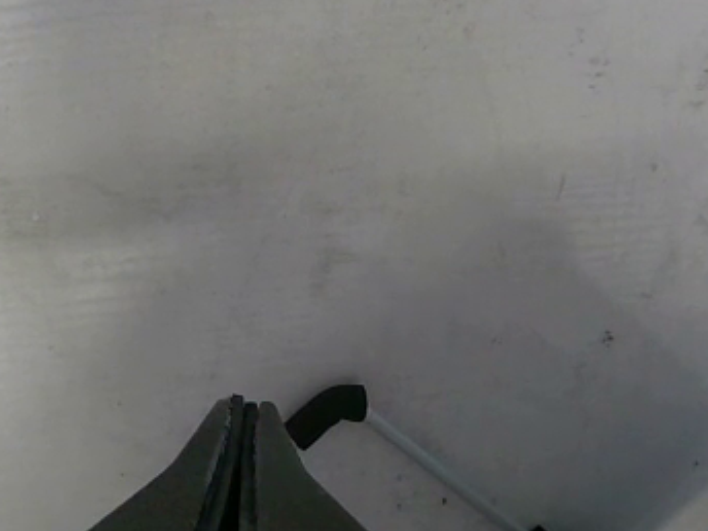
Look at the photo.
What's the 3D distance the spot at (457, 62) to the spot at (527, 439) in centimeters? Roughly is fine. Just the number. 13
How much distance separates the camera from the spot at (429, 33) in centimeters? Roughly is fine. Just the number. 22
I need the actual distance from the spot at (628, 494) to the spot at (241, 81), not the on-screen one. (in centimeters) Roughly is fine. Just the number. 20
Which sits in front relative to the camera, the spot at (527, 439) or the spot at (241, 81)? spot at (241, 81)
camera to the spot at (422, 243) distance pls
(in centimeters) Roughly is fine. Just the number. 24
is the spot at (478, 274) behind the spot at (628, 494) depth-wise no
